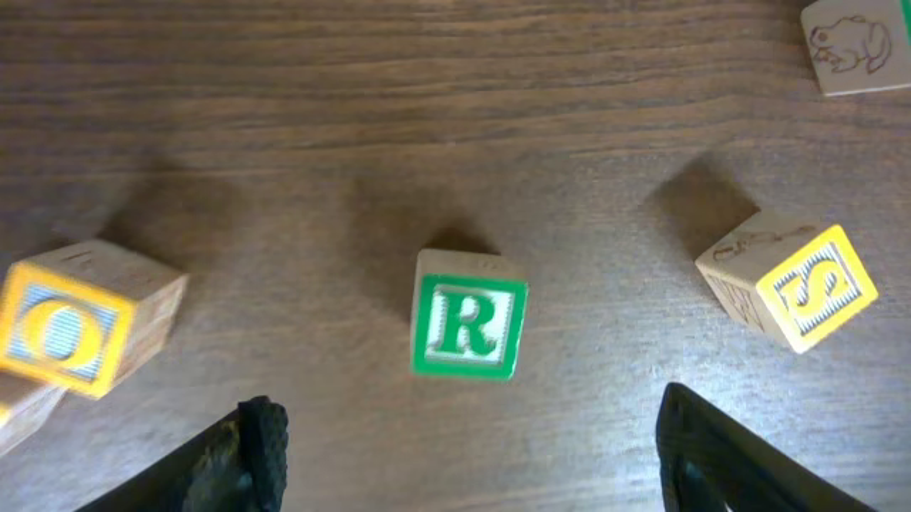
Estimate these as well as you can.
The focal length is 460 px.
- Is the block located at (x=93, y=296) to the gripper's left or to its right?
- Left
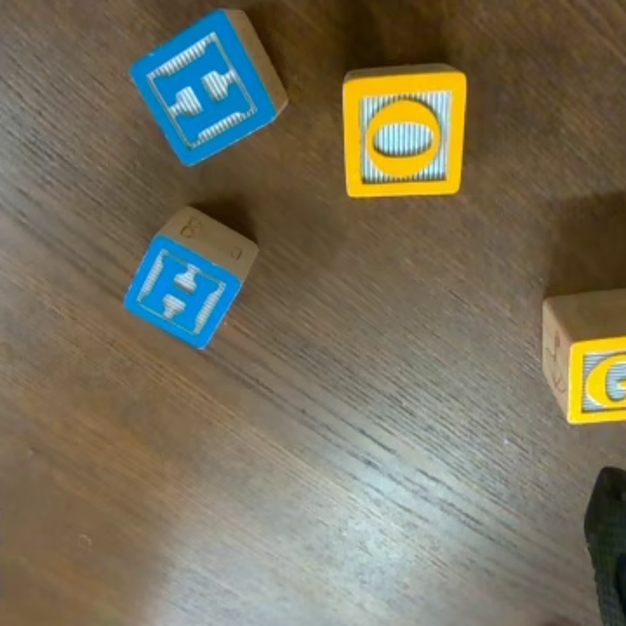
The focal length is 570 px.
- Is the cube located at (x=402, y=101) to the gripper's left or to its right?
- Right
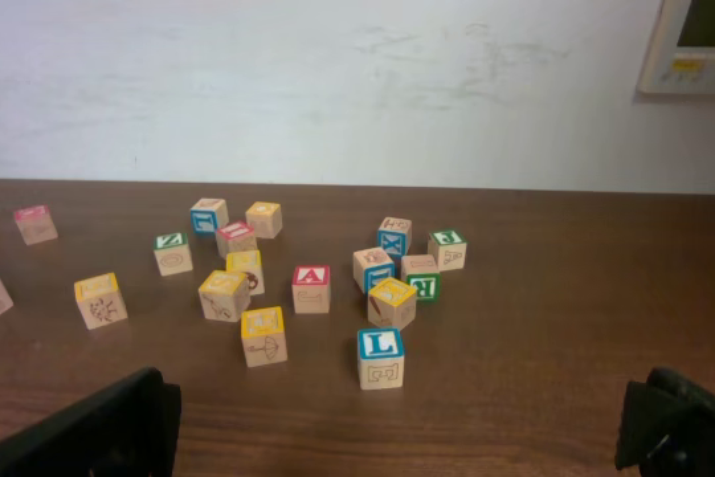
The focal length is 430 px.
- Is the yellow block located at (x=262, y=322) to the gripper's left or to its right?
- Left
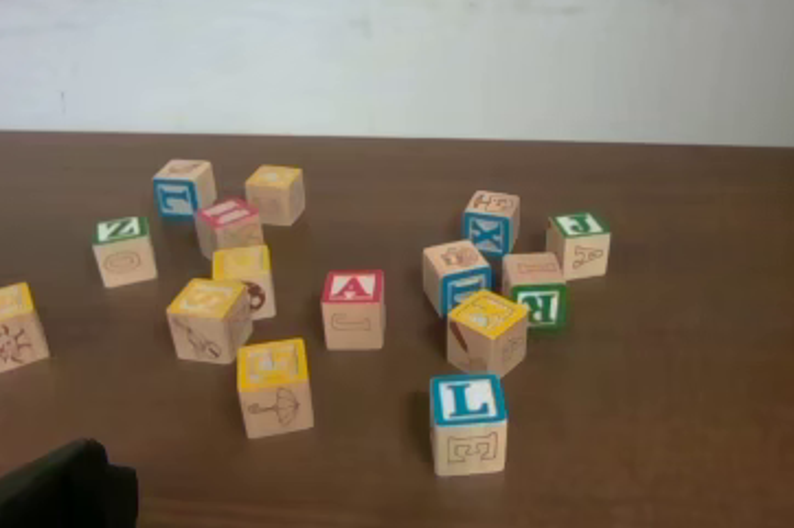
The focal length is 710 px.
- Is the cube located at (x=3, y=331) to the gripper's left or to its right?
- Left
